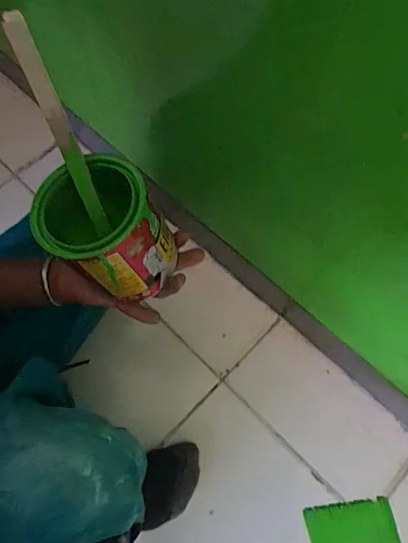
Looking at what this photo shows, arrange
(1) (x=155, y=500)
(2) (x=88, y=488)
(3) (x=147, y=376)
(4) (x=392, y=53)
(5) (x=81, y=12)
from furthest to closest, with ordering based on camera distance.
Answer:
(3) (x=147, y=376) > (5) (x=81, y=12) > (1) (x=155, y=500) > (4) (x=392, y=53) > (2) (x=88, y=488)

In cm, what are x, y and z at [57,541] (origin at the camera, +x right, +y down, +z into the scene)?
(-8.2, 15.2, 23.7)

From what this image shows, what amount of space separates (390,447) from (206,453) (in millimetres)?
293

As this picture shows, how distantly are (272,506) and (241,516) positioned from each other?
0.050 meters

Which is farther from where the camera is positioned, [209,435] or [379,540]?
[209,435]

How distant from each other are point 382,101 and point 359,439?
0.523m

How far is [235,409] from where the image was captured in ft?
2.325

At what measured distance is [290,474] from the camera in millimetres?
661

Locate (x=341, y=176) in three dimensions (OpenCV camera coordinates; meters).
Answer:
(0.243, -0.168, 0.743)

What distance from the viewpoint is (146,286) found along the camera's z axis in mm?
446

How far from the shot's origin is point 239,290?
0.785 m

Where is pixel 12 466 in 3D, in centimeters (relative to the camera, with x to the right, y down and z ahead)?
(-10.9, 11.1, 23.9)

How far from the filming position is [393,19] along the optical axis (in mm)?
513

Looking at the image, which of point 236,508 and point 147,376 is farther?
point 147,376

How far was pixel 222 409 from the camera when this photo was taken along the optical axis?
2.331 ft

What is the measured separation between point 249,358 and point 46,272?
382mm

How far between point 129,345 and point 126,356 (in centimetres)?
2.7

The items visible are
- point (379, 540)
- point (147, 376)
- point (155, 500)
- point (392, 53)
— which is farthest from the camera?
point (147, 376)

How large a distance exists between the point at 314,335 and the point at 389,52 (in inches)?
17.72

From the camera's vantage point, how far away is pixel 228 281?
0.795 meters

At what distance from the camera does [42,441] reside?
9.91 inches

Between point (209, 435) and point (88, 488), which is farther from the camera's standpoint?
point (209, 435)

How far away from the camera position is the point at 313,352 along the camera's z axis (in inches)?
29.19
